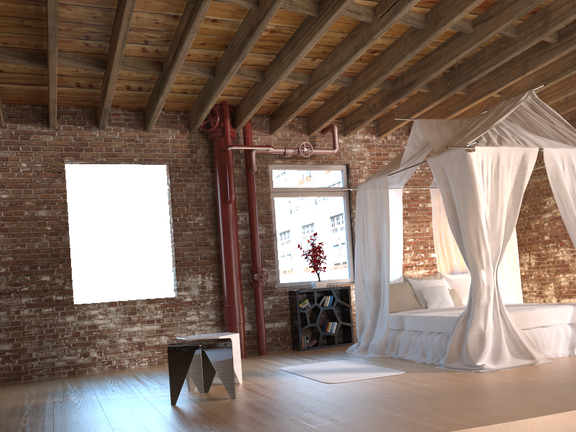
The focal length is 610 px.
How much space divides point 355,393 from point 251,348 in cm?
370

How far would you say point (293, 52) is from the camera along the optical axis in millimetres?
6478

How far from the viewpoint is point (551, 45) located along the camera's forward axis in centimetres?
702

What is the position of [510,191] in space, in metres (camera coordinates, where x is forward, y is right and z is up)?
(5.92, 2.17, 0.24)

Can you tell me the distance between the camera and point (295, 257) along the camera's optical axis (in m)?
8.86

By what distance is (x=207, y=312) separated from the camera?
8202 millimetres

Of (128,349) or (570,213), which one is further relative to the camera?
(128,349)

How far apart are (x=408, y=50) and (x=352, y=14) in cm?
94

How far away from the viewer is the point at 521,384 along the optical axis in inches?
182

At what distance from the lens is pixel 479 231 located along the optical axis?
18.6 ft

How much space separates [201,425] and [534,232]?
7.31 m

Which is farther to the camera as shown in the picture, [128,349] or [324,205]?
[324,205]

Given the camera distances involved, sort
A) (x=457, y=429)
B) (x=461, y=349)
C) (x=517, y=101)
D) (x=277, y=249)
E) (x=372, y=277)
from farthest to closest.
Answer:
(x=277, y=249) → (x=372, y=277) → (x=517, y=101) → (x=461, y=349) → (x=457, y=429)

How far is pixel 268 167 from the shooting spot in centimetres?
881

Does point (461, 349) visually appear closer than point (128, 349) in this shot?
Yes

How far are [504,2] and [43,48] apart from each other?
456 cm

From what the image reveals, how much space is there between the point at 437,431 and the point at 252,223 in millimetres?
5246

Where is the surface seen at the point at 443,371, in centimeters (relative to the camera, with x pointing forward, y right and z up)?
(556, 146, -146)

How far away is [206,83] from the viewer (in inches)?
296

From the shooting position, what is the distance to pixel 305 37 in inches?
244

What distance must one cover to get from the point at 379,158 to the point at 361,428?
6.32m

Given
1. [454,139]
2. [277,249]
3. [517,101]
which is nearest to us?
[517,101]

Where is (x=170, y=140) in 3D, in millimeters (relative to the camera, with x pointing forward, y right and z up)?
(8348, -1581, 1001)
